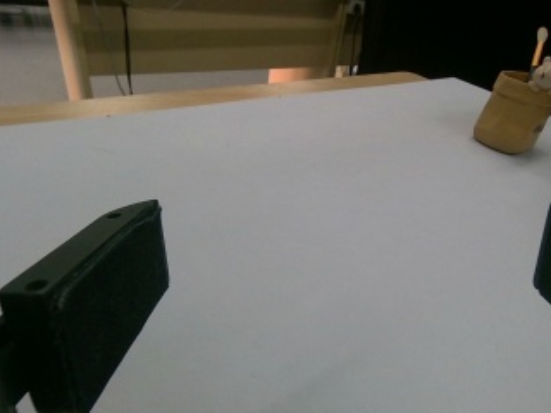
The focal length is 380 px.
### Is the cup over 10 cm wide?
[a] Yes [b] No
[b]

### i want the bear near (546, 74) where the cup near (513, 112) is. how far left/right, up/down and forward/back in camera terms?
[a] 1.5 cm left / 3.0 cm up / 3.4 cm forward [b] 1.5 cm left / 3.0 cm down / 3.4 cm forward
[b]

